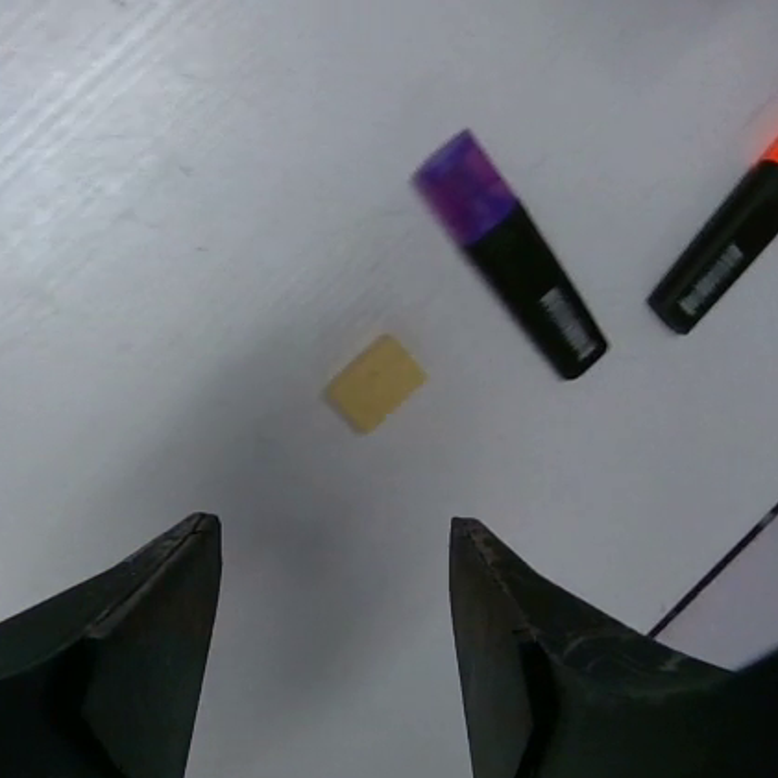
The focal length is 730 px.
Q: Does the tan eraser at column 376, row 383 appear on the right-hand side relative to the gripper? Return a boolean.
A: true
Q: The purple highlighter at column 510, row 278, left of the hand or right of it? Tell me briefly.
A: Looks like right.
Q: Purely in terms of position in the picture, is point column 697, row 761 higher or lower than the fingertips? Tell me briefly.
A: In the picture, point column 697, row 761 appears lower than the fingertips.
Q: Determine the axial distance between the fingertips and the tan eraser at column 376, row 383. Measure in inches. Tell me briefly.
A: 4.3 inches more.
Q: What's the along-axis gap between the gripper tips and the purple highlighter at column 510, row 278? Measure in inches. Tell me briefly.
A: 5.6 inches or so.
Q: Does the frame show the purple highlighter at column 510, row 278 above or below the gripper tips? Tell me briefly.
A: The purple highlighter at column 510, row 278 appears above the gripper tips in the frame.
